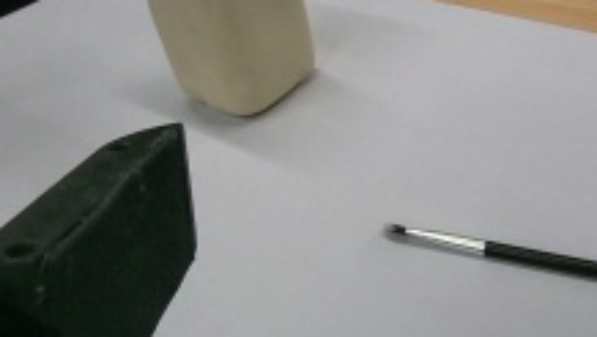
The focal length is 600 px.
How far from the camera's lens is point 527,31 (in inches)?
16.76

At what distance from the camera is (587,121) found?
0.335 m

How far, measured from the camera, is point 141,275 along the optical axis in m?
0.084

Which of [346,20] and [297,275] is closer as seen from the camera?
[297,275]

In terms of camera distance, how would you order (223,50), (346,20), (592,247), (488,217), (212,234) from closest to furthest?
(592,247)
(488,217)
(212,234)
(223,50)
(346,20)

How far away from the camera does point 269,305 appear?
0.953 feet

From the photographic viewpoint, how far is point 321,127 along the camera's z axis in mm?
388

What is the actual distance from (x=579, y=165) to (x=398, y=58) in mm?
167

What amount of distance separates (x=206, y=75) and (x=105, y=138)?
0.088m

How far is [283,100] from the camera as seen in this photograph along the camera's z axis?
421 mm

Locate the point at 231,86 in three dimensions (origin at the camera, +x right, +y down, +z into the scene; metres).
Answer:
(-0.041, -0.053, 0.389)

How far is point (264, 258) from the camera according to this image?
1.030 ft

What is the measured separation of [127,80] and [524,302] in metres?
0.350

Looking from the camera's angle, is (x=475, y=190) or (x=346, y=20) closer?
(x=475, y=190)

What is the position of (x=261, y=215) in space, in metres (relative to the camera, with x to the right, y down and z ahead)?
(-0.019, 0.025, 0.338)

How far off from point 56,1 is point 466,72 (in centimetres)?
45.7

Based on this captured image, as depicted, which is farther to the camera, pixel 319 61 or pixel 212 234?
pixel 319 61

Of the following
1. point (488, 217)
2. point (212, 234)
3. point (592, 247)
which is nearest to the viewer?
point (592, 247)

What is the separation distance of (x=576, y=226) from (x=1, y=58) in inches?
19.76

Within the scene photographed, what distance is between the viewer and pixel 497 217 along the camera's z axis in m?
0.297

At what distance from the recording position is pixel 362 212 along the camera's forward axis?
1.056 feet

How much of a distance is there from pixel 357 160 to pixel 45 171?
205 mm

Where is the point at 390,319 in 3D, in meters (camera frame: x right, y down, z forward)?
(0.042, 0.067, 0.269)
